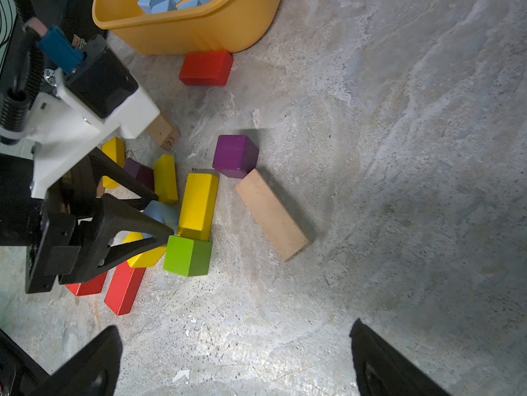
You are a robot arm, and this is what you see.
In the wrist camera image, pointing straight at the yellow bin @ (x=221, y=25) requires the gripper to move up.
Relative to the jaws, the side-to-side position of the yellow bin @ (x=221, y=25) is 0.4 in to the left.
